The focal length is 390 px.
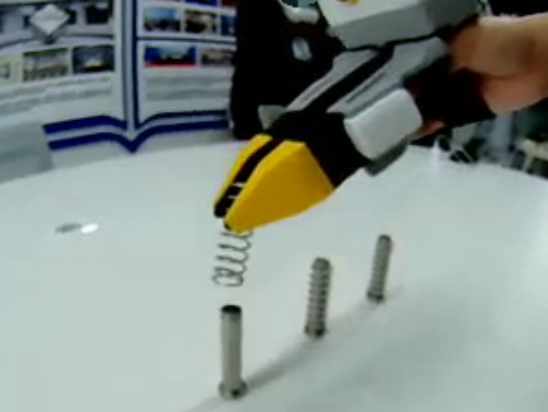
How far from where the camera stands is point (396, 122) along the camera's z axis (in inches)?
6.30

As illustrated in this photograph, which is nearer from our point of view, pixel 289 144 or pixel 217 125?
pixel 289 144

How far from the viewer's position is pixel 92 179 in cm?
80.2

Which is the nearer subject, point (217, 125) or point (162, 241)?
point (162, 241)

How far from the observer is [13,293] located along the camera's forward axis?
31.2cm

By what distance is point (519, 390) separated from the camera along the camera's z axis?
8.41 inches

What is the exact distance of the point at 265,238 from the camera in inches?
18.25

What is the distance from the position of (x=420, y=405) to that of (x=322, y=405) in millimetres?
63

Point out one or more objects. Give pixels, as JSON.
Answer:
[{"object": "spring", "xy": [228, 256]}]

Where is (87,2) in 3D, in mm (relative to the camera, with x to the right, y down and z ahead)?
(-1007, -1235, 1850)

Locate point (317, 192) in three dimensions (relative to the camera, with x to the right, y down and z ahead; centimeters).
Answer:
(1.9, -0.6, 17.0)

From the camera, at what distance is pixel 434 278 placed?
0.379m

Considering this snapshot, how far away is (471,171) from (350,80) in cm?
110.9

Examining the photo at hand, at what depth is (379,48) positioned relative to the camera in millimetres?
200

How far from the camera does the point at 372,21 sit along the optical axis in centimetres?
18.5

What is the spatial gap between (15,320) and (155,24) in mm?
2338

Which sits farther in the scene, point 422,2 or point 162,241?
point 162,241

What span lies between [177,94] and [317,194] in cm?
244.4
